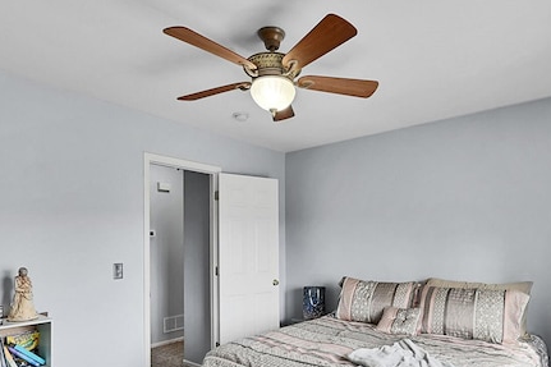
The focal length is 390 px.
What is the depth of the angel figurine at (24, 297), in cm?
243.6
